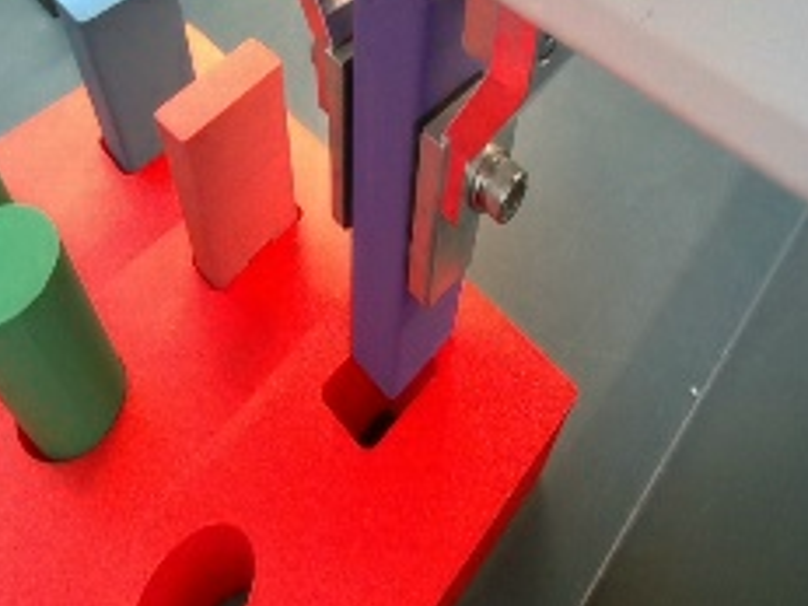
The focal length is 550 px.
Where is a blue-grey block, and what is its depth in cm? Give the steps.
Location: (127, 33)
Edges: (82, 76), (184, 40)
Size in pixels = √((184 - 82)² + (76 - 40)²) = 108 px
Physical size ≈ 3.9 cm
Depth = focal length · physical size / size in pixels = 550 · 3.9 / 108 = 19.9 cm
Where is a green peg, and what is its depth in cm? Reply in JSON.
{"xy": [5, 288], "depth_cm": 13.5}
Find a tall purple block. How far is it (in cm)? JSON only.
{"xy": [410, 12], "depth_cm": 10.5}
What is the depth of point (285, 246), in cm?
20.8
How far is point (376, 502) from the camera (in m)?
0.164
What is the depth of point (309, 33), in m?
0.354
